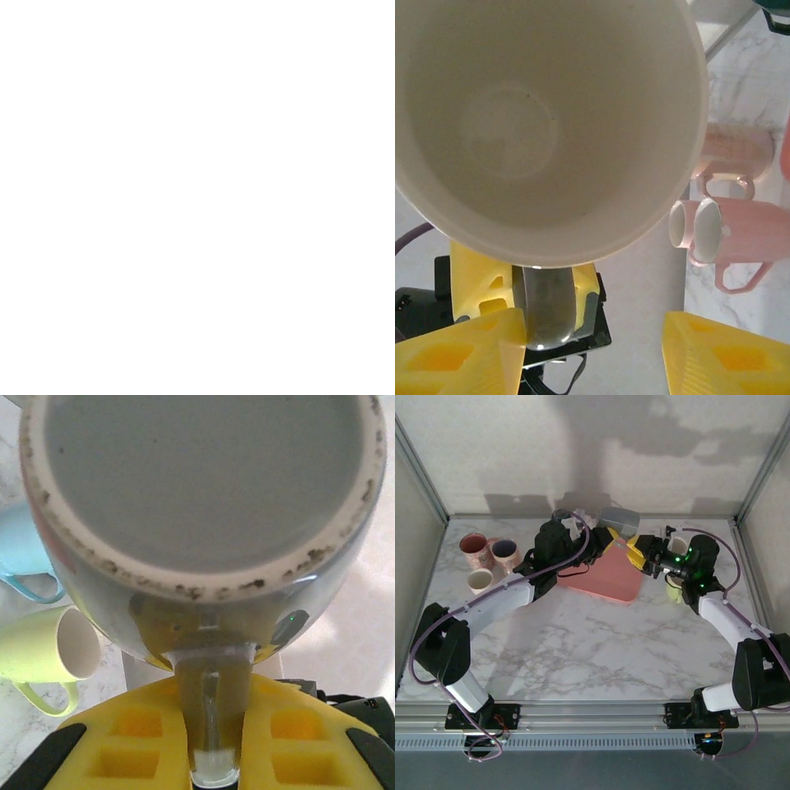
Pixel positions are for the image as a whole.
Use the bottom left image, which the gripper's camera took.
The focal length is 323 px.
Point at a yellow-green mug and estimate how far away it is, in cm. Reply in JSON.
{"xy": [32, 652], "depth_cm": 32.3}
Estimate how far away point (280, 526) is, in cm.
4.9
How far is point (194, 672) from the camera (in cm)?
6.1
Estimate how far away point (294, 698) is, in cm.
7.6
